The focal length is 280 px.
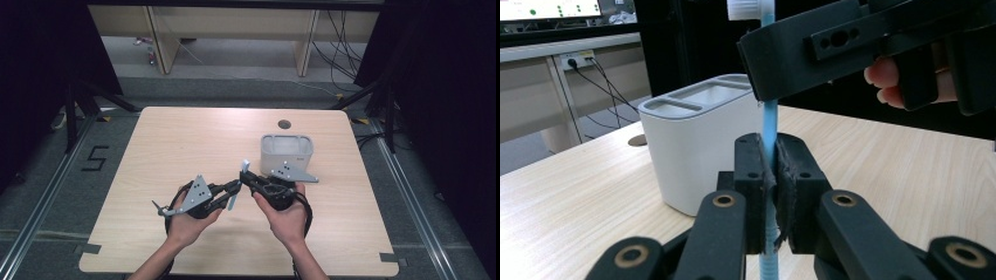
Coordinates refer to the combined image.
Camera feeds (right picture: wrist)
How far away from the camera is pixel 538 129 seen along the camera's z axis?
1325 millimetres

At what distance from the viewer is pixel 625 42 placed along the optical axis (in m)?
1.448

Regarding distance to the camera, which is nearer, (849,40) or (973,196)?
(849,40)

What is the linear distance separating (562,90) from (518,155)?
74.6cm

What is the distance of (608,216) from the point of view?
0.292 meters

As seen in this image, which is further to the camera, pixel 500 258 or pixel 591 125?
pixel 591 125

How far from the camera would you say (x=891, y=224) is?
0.265 m

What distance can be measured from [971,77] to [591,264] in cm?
29.2

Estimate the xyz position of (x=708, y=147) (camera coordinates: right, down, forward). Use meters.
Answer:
(-0.037, 0.007, 0.258)

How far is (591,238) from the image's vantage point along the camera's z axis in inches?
10.42

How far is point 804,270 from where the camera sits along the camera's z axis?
0.225 m

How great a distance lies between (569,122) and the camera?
1.433 m

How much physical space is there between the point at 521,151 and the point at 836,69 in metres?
2.259

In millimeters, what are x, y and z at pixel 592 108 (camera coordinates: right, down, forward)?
(-847, -176, 1500)

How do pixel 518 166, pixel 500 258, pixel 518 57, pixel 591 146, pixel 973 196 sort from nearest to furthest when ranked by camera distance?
pixel 500 258 → pixel 973 196 → pixel 591 146 → pixel 518 57 → pixel 518 166

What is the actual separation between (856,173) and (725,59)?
3.359 ft

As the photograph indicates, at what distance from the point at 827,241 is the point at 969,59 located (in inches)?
4.02

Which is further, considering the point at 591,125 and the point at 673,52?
the point at 591,125

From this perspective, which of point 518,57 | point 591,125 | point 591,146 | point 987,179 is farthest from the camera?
point 591,125

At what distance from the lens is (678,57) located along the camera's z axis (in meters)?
1.300

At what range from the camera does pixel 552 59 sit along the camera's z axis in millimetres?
1288

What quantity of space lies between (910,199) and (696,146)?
23.0cm

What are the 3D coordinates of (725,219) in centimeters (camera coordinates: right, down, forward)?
(-0.5, 1.8, 6.3)
